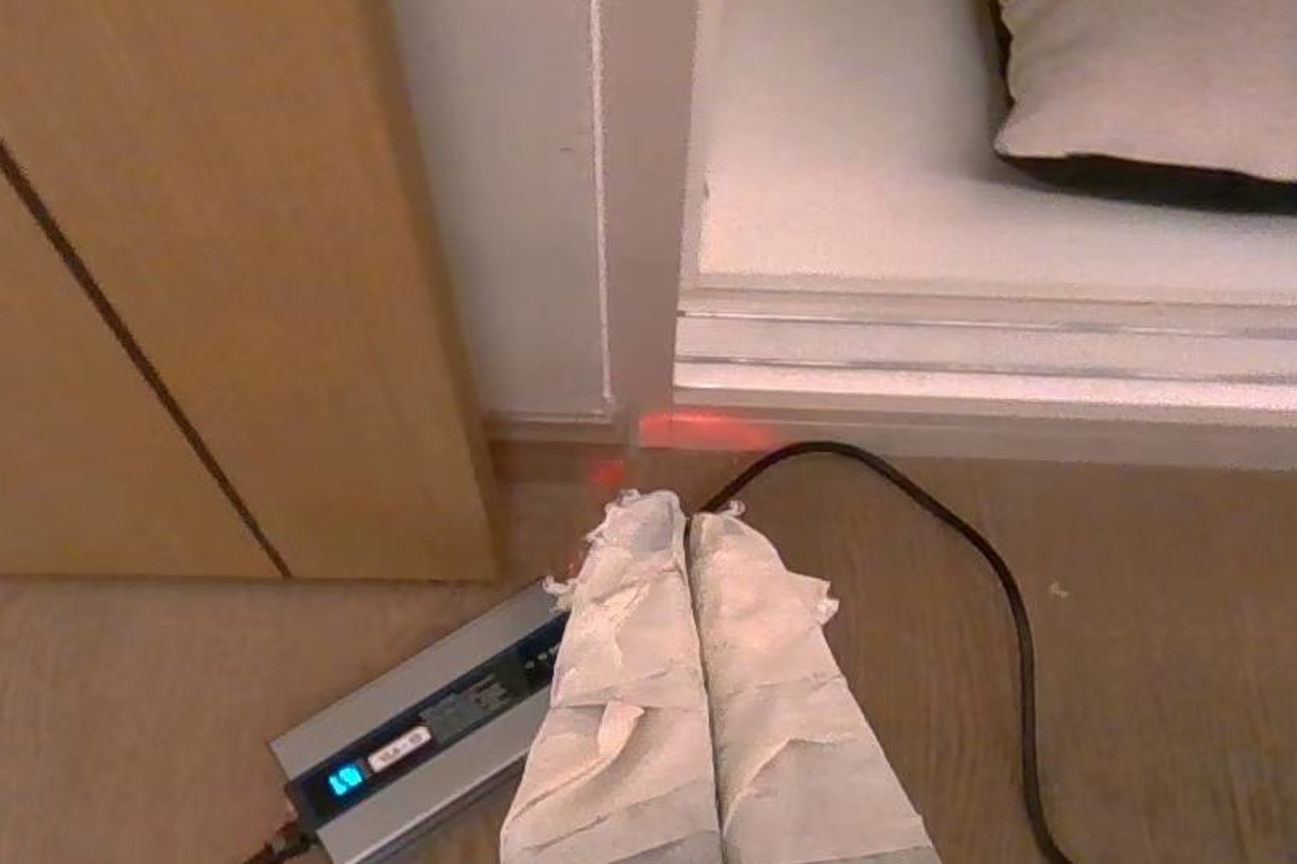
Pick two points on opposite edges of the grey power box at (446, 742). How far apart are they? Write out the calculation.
Real size ≈ 10.5 cm
Opposite edges: (400, 665), (478, 795)
Size in pixels = √((478 − 400)² + (795 − 665)²) = 152 px
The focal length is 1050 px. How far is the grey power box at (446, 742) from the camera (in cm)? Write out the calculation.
Depth = focal length × real size / size in pixels = 1050 × 10.5 / 152 = 72.5 cm
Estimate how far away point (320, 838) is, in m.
0.67
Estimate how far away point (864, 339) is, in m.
0.80
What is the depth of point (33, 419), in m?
0.60
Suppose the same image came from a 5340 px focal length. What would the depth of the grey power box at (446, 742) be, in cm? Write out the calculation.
Depth = focal length × real size / size in pixels = 5340 × 10.5 / 152 = 368.9 cm
